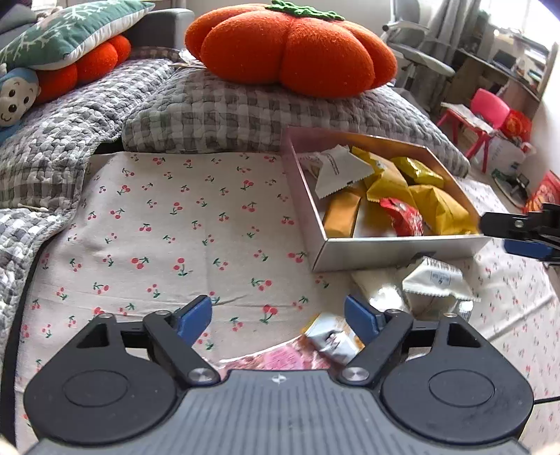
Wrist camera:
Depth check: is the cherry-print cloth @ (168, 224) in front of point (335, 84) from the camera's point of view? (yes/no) Yes
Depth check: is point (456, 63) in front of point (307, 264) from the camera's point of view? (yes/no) No
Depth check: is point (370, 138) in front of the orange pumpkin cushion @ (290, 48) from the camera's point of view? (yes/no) No
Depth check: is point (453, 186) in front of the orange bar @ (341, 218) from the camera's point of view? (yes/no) No
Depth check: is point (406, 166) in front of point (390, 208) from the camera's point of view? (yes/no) No
